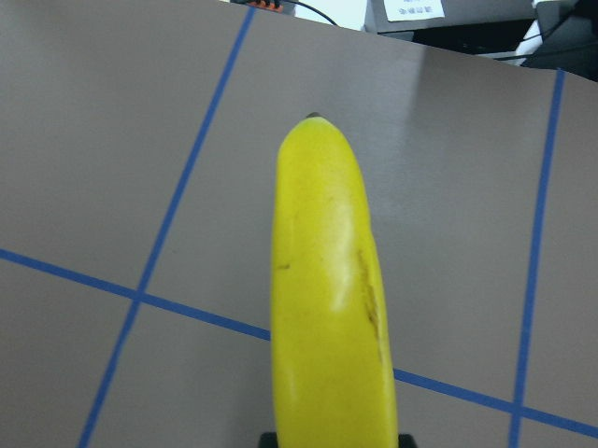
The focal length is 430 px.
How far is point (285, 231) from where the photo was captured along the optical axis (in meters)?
0.153

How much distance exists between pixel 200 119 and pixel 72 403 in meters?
0.338

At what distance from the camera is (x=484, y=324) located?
44.4 centimetres

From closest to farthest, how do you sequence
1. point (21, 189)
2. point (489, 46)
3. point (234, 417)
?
point (234, 417), point (21, 189), point (489, 46)

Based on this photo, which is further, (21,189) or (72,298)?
(21,189)

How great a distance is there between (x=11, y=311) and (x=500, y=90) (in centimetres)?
61.4

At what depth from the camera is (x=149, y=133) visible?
52.0 centimetres

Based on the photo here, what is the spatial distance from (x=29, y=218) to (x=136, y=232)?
0.419 ft

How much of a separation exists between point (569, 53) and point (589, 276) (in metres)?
0.335

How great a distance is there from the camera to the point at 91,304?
1.512ft

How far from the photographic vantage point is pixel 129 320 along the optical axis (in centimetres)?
45.5

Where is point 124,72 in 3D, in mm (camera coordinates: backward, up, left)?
(-546, 191, 222)

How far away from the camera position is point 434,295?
1.491 feet

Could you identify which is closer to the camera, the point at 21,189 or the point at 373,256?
the point at 373,256

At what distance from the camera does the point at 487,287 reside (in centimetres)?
45.5

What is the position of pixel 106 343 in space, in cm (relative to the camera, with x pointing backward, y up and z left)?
(-44.9, -12.7, 20.0)

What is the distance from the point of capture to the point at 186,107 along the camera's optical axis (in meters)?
0.529

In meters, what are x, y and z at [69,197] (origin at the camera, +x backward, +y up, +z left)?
(-0.498, 0.029, 0.266)

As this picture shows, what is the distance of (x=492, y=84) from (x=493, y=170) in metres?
0.115

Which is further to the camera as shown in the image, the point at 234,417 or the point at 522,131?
the point at 522,131

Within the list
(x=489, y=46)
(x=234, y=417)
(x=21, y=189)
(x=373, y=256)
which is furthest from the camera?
(x=489, y=46)

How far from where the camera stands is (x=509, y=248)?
46.7cm

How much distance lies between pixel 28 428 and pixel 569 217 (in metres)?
0.608
